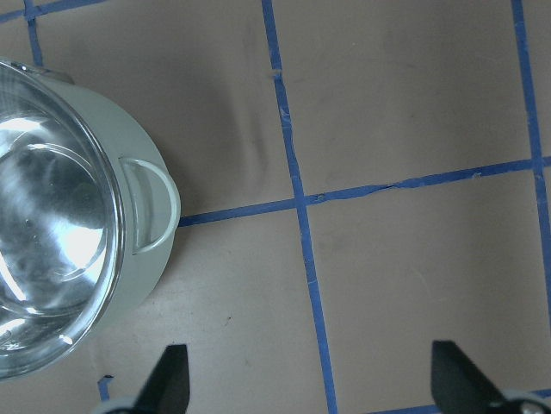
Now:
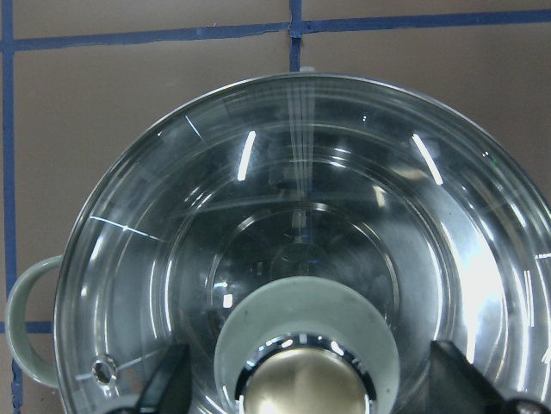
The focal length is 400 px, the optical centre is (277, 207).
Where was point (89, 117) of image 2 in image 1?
out of view
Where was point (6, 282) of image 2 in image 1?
out of view
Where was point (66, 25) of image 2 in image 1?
out of view
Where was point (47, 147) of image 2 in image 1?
out of view
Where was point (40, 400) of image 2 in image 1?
out of view
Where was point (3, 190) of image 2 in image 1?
out of view
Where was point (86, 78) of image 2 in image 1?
out of view
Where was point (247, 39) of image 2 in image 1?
out of view
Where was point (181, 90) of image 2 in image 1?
out of view
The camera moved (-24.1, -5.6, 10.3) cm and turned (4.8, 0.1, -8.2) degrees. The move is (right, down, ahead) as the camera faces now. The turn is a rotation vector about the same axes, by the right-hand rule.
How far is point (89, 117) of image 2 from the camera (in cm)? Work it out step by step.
Match in image 1: out of view, so can't triangulate
Estimated depth ≈ 33.2 cm
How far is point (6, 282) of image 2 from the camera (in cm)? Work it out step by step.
Match in image 1: out of view, so can't triangulate
Estimated depth ≈ 33.6 cm
